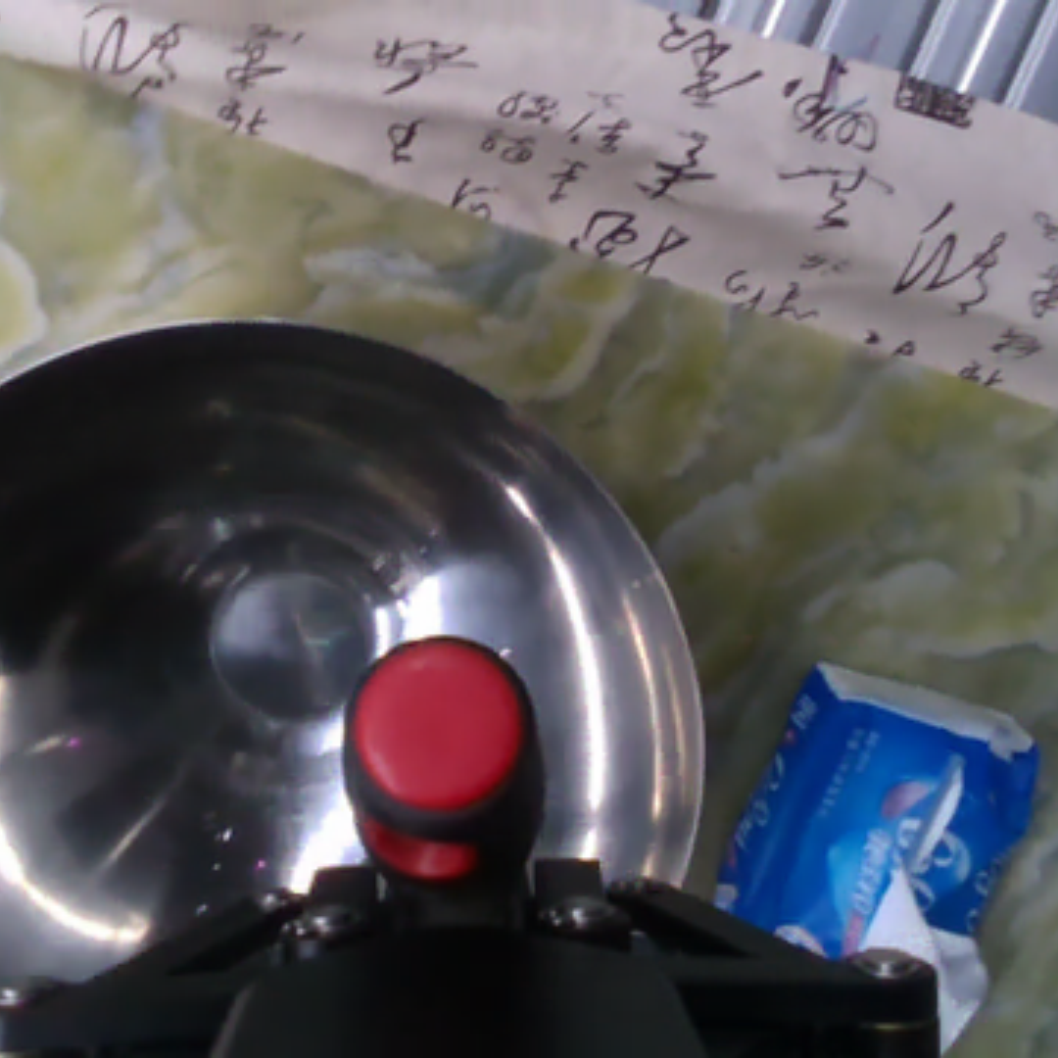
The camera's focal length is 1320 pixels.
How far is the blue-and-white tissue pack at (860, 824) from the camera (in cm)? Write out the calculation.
Real span ≈ 10.8 cm
Edges: (762, 779), (994, 887)
Apparent span = sqrt((994 - 762)^2 + (887 - 779)^2) = 256 px
Depth = focal length * real span / apparent span = 1320 * 10.8 / 256 = 55.7 cm
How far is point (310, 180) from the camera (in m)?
0.50
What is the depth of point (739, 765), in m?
0.56
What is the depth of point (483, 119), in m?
0.47
